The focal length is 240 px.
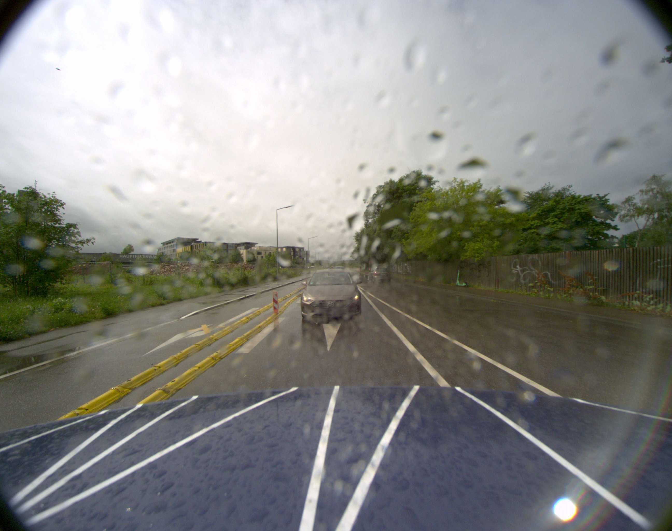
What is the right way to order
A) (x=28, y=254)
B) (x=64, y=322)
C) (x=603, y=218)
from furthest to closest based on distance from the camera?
(x=603, y=218) → (x=28, y=254) → (x=64, y=322)

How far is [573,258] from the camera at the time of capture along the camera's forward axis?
32.1 feet

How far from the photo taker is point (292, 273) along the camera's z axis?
36756 millimetres

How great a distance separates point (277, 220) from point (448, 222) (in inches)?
723

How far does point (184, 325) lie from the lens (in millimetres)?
7229

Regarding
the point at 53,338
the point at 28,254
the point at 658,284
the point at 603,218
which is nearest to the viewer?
the point at 53,338

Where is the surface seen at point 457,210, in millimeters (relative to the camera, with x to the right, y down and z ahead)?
(8777, -4203, 17230)

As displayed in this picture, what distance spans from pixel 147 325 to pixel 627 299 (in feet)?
49.8

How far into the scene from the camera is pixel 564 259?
33.2 feet

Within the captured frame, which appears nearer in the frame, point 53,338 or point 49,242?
point 53,338

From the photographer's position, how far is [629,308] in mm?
7944

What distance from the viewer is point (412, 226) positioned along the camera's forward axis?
22.5 m

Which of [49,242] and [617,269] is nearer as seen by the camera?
[617,269]

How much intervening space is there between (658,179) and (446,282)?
65497mm

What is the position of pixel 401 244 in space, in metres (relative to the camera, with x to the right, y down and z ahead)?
(6.53, -2.39, 24.17)

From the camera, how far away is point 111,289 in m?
15.9

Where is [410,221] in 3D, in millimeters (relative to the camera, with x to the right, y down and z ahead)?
(6902, -4386, 22291)

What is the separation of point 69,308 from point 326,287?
7.95m

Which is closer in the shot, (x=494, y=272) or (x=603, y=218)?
(x=494, y=272)

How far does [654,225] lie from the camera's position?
157 ft

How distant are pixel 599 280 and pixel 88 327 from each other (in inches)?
678

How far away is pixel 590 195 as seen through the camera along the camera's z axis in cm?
4597

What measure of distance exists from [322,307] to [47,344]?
6498mm
